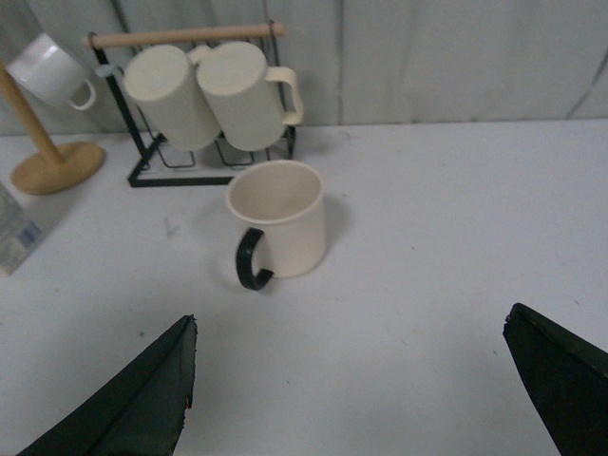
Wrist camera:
closest between pixel [293, 420] and pixel [162, 436] = pixel [162, 436]
depth reading for pixel [90, 168] (cm) = 55.3
deeper of pixel [267, 440] and pixel [470, 29] = pixel [470, 29]
